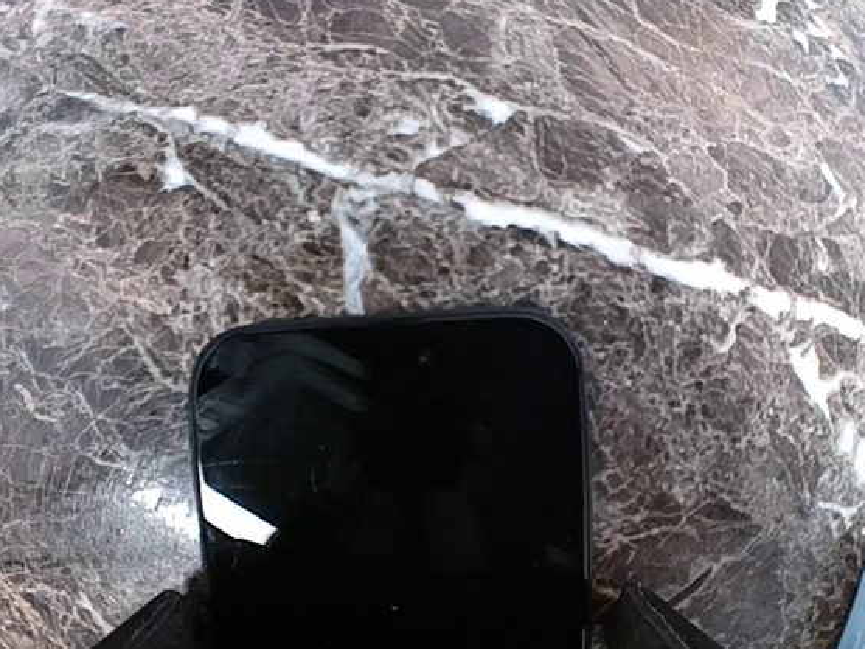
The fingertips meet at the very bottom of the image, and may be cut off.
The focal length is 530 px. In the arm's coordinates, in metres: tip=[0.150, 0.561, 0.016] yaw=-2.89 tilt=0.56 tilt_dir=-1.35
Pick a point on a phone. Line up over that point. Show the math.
Phone: at (392, 463)
Where the gripper would land: (405, 627)
Error right in the image ≈ -0.003 m
Error up in the image ≈ 0.033 m
Image right, in the arm's axes = (cos(yaw), sin(yaw)) = (cos(-2.89), sin(-2.89)) = (-0.969, -0.249)
Image up, in the arm's axes = (-sin(yaw), cos(yaw)) = (0.249, -0.969)
Move = error right × image right + error up × image up = -0.003 × (-0.969, -0.249) + 0.033 × (0.249, -0.969) = (0.011, -0.031) m
New position = tip + move = (0.150, 0.561) + (0.011, -0.031) = (0.161, 0.530) m
Length of the move = √(0.011² + (-0.031)²) = 0.033 m
Lined up already (within 0.02 m)? 0.033 ≥ 0.02, so no
